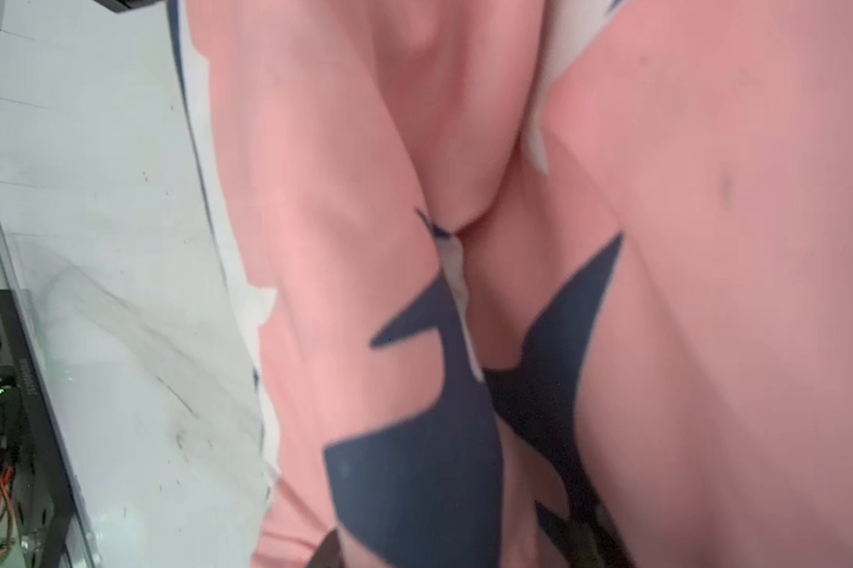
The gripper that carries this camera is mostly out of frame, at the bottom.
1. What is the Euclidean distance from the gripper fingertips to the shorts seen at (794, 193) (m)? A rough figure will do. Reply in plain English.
That's about 0.08m.
